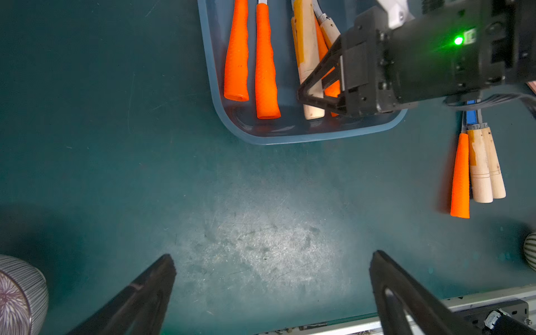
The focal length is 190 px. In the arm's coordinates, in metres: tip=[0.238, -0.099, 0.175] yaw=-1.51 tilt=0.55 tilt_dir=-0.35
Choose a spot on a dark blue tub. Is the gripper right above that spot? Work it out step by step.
Dark blue tub: at (261, 139)
Where the gripper would land: (237, 206)
Error right in the image ≈ 0.019 m
Error up in the image ≈ 0.077 m
Image right, in the arm's axes = (cos(yaw), sin(yaw)) = (cos(-1.51), sin(-1.51)) = (0.061, -0.998)
Image up, in the arm's axes = (-sin(yaw), cos(yaw)) = (0.998, 0.061)
Move = error right × image right + error up × image up = 0.019 × (0.061, -0.998) + 0.077 × (0.998, 0.061) = (0.078, -0.014) m
New position = tip + move = (0.238, -0.099) + (0.078, -0.014) = (0.316, -0.113) m
Distance to move = √(0.078² + (-0.014)²) = 0.079 m
Lined up (within 0.02 m)? 0.079 ≥ 0.02, so no
